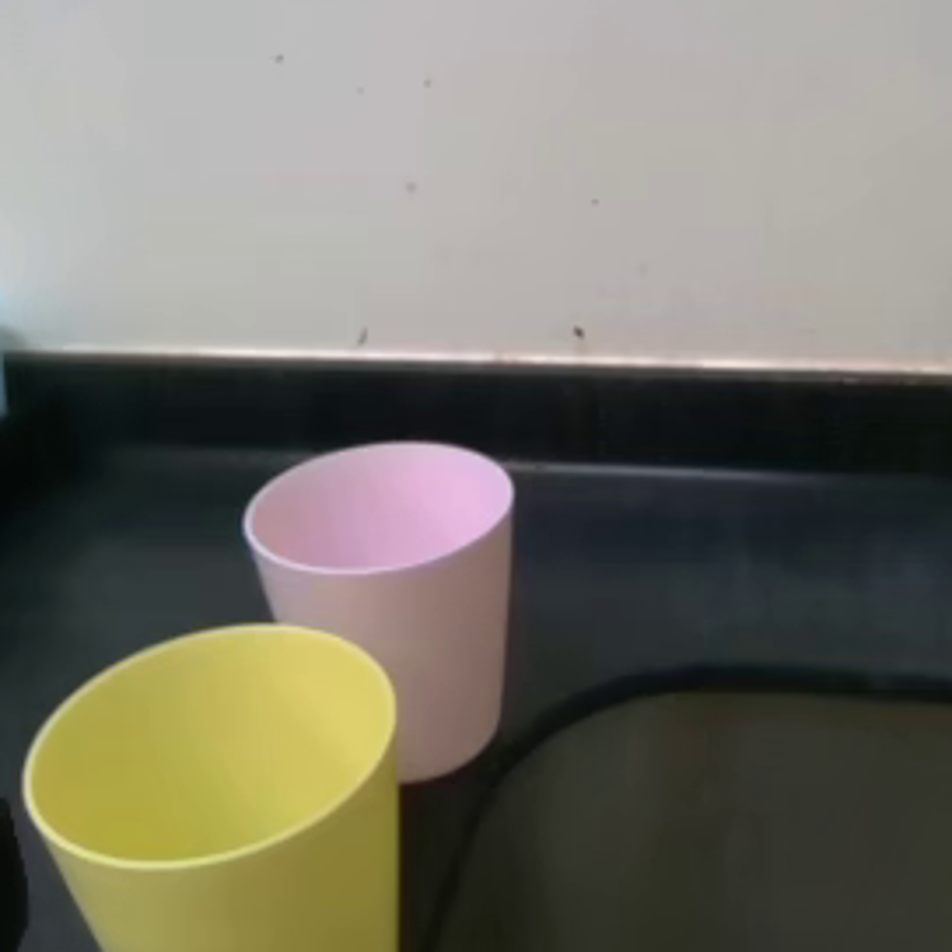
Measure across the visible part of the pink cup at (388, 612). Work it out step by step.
Actual span: about 6.4 cm
Endpoints: (274, 612), (505, 612)
Span in pixels = 505 - 274 = 231 px
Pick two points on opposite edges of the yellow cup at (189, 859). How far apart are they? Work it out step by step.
Actual span: about 6.6 cm
Endpoints: (57, 859), (397, 859)
Span in pixels = 397 - 57 = 340 px
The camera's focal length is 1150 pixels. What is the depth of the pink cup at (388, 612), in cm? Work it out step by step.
Distance = focal length * actual span / span in pixels = 1150 * 6.4 / 231 = 31.9 cm
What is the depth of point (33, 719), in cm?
37.8
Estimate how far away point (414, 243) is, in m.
0.50
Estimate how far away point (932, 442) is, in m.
0.49
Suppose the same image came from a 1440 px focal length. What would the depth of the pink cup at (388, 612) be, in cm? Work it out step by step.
Distance = focal length * actual span / span in pixels = 1440 * 6.4 / 231 = 39.9 cm
